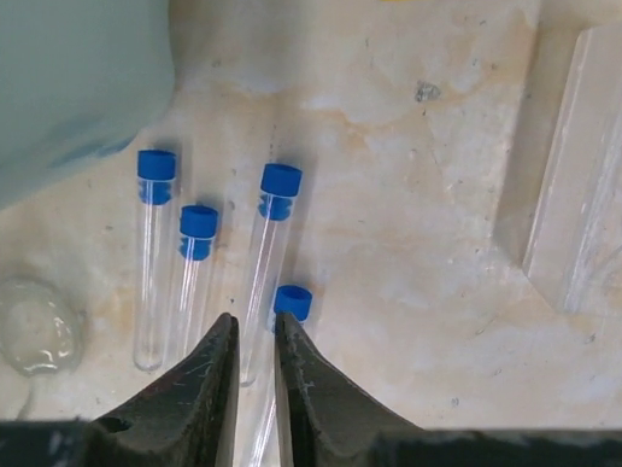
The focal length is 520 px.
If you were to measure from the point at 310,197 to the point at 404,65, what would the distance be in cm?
5.1

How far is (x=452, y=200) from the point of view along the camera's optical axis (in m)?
0.175

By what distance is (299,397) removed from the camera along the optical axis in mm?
86

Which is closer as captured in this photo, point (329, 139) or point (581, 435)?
point (581, 435)

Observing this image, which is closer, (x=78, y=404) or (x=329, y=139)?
(x=329, y=139)

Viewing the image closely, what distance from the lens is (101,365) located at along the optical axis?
8.09 inches

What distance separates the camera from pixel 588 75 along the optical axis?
0.161 m

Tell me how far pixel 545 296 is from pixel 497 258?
21 millimetres

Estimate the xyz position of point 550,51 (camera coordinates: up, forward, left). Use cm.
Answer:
(5.4, 16.0, -7.0)

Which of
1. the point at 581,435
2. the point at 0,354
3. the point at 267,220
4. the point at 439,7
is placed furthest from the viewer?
the point at 0,354

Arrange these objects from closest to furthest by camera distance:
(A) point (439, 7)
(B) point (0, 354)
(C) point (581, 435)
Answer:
(C) point (581, 435), (A) point (439, 7), (B) point (0, 354)

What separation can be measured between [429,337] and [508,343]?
2.7cm

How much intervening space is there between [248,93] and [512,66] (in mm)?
81

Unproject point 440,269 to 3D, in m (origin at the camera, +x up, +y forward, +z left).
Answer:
(-0.012, 0.182, -0.044)

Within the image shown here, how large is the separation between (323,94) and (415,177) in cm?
4.0

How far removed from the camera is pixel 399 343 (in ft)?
0.625

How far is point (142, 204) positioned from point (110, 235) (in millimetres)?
19

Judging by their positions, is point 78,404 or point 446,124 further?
point 78,404

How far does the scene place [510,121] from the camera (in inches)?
6.55

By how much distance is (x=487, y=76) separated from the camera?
0.164 metres

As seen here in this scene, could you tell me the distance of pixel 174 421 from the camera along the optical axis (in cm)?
7.2

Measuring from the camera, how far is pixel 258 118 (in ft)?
0.568

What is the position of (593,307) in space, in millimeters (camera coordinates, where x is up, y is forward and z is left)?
(-25, 180, -94)
